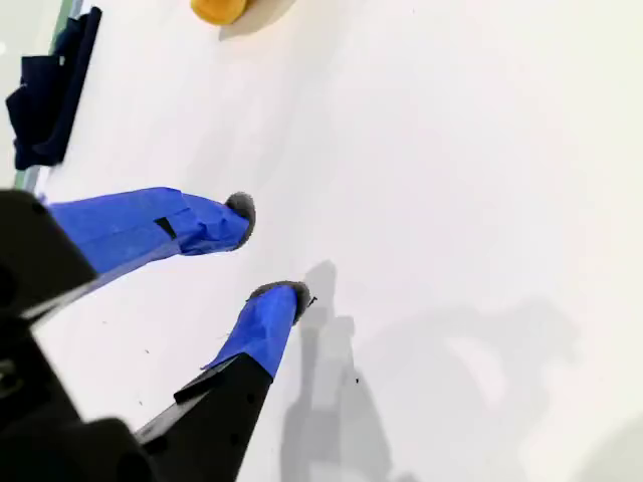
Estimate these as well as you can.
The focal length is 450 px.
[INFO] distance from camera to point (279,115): 21 cm.
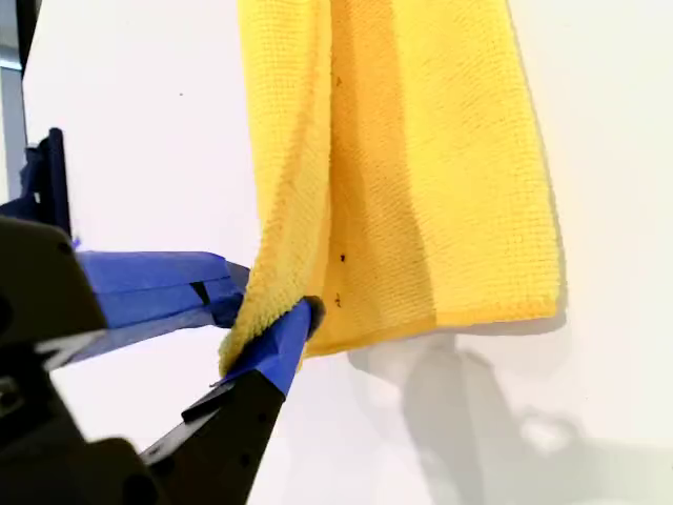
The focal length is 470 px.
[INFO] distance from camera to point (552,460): 15 cm.
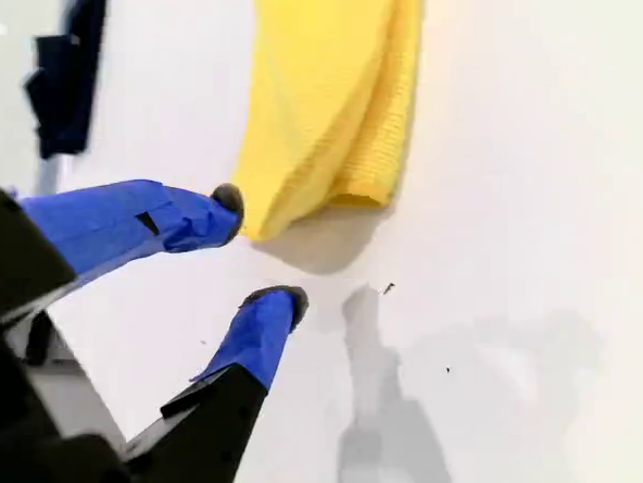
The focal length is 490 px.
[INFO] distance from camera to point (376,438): 16 cm.
